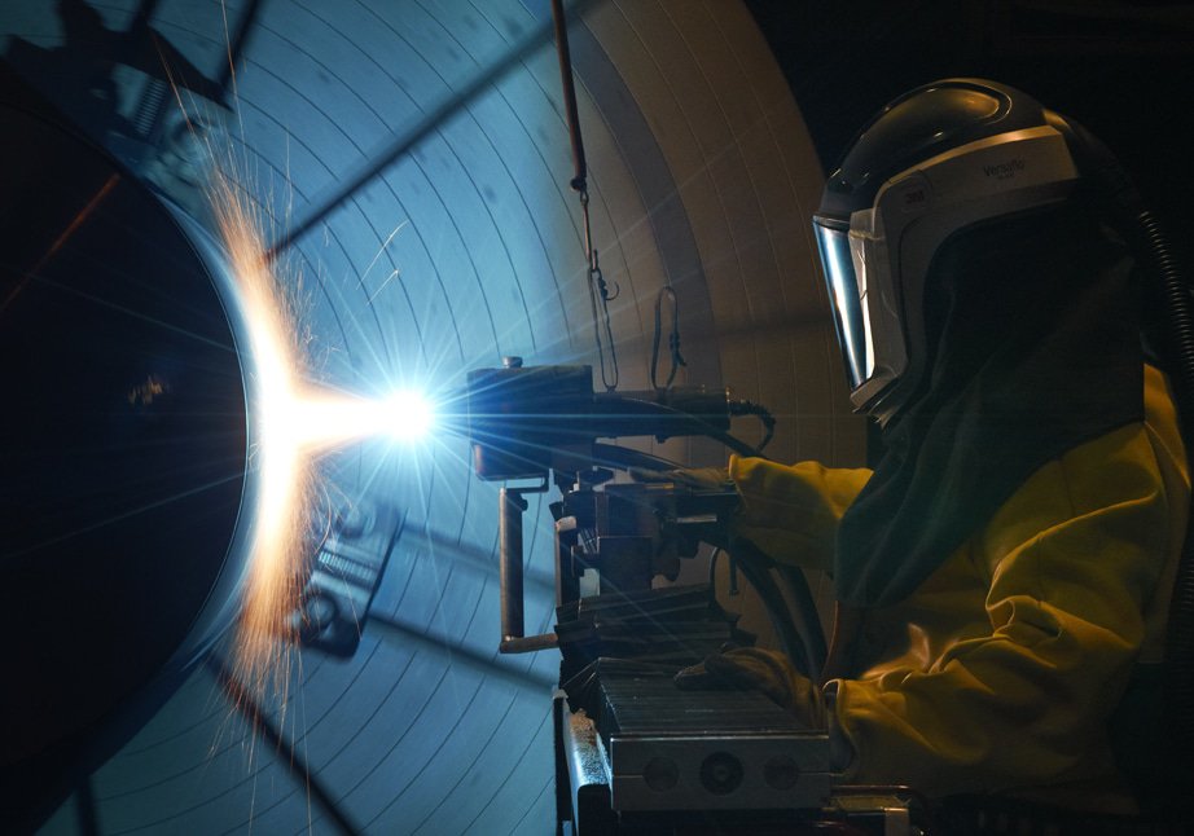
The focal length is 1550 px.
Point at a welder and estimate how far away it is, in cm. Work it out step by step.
Location: (979, 467)
Endpoints: (974, 79), (984, 793)
Apparent size = √((984 - 974)² + (793 - 79)²) = 714 px
True size ≈ 69.0 cm
Distance = focal length · true size / apparent size = 1550 · 69.0 / 714 = 149.8 cm
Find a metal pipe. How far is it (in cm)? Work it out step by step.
Location: (510, 561)
Endpoints: (509, 488), (512, 638)
Apparent size = √((512 - 509)² + (638 - 488)²) = 150 px
True size ≈ 19.1 cm
Distance = focal length · true size / apparent size = 1550 · 19.1 / 150 = 197.4 cm
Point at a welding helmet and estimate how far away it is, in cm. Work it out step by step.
Location: (922, 211)
Endpoints: (850, 397), (1000, 84)
Apparent size = √((1000 - 850)² + (397 - 84)²) = 347 px
True size ≈ 36.0 cm
Distance = focal length · true size / apparent size = 1550 · 36.0 / 347 = 160.8 cm
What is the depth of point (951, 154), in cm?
157.2
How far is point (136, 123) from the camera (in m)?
1.80
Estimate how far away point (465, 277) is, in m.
2.08
